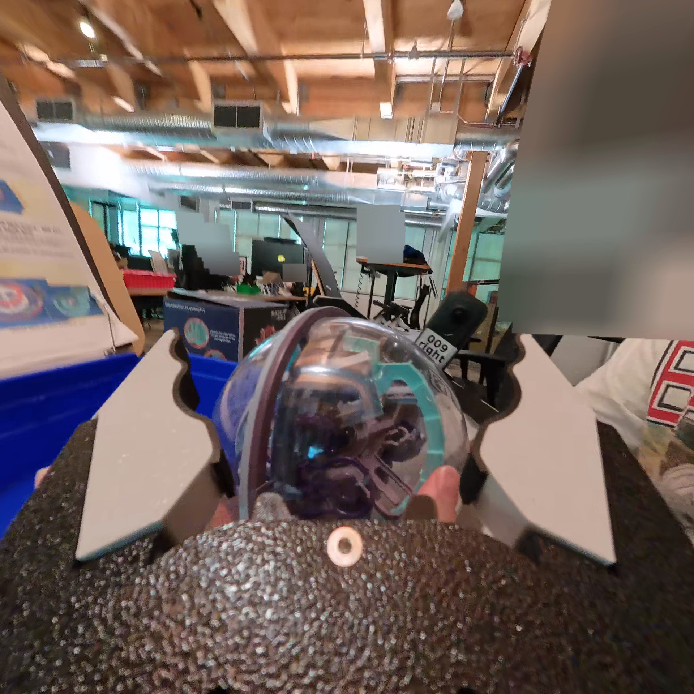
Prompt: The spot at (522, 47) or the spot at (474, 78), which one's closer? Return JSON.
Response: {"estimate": "spot at (522, 47)"}

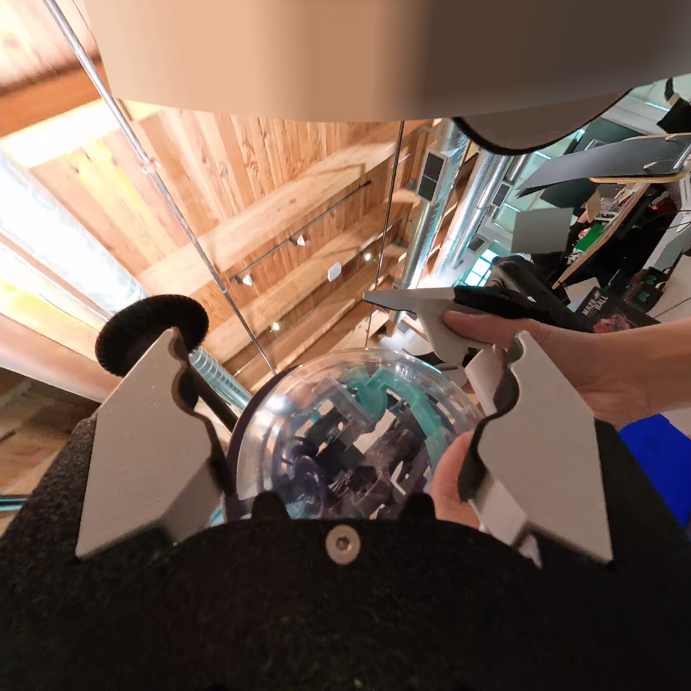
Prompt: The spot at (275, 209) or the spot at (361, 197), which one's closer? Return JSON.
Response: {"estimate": "spot at (275, 209)"}

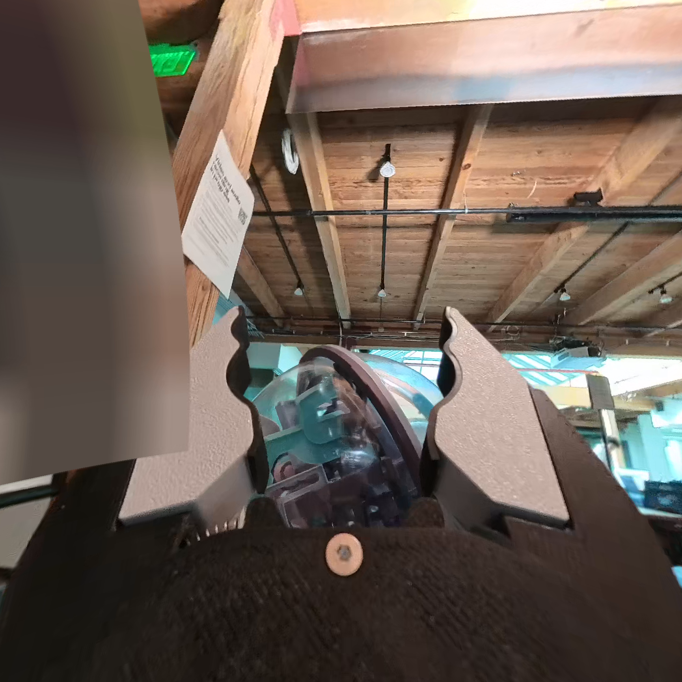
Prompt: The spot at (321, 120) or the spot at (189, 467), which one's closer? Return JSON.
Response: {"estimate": "spot at (189, 467)"}

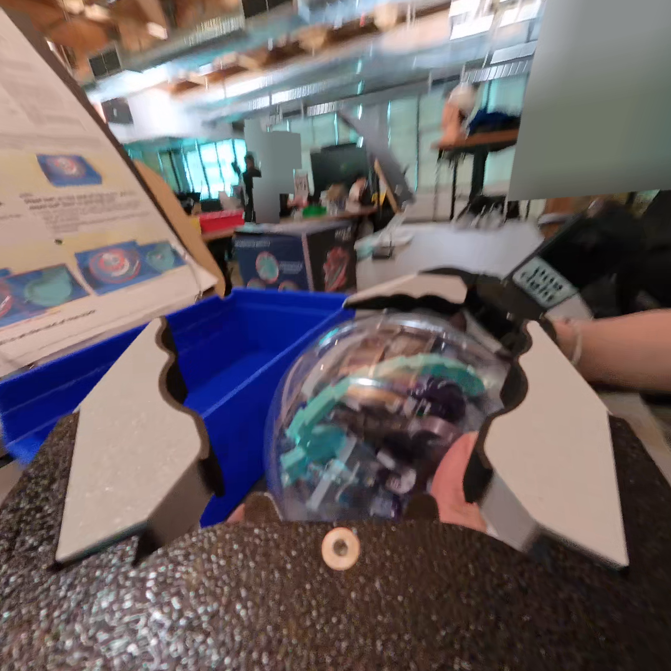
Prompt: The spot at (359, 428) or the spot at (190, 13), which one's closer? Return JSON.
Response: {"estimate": "spot at (359, 428)"}

